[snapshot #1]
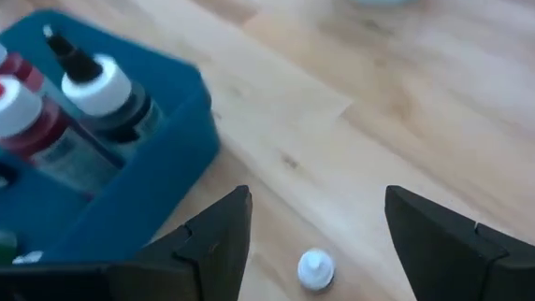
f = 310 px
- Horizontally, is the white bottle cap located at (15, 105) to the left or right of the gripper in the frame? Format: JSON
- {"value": "left"}
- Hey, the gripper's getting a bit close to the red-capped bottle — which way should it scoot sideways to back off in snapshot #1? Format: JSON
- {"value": "right"}
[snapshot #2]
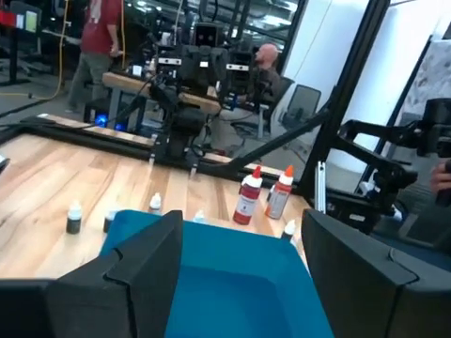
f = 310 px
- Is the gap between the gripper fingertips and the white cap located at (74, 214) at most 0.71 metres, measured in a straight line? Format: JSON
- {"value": true}
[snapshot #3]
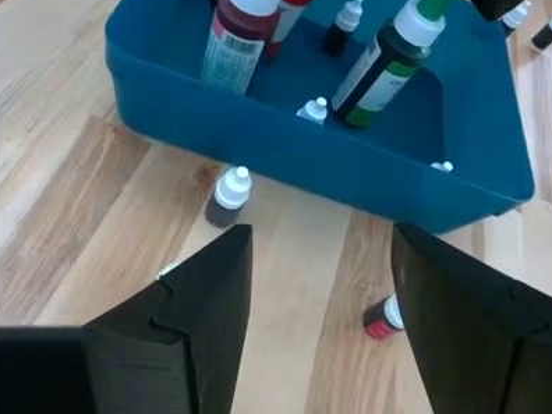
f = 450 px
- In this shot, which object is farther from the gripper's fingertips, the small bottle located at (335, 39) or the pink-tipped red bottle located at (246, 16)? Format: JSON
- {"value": "small bottle"}
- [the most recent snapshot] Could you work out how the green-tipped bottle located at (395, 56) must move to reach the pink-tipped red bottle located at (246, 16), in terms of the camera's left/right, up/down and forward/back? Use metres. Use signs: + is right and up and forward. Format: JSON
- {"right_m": -0.087, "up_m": 0.011, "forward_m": -0.041}
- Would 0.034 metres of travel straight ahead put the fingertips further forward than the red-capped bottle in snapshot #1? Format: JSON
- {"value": false}
